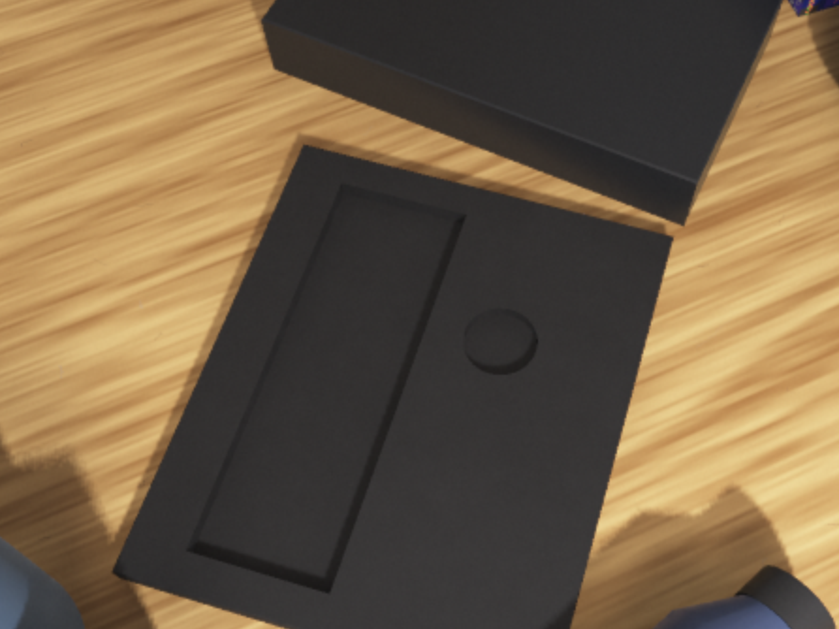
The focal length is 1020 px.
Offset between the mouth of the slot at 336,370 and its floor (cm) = 0.7
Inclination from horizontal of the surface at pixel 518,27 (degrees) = 0
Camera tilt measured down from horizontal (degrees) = 61
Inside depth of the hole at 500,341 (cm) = 0.5
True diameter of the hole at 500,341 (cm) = 2.8
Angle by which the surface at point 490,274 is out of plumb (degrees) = 90
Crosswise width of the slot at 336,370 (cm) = 5.2
